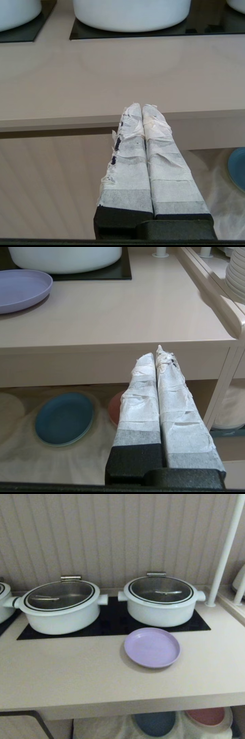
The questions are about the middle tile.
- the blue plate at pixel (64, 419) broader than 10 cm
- Yes.
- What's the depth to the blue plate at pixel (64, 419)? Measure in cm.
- Somewhere near 71.6 cm.
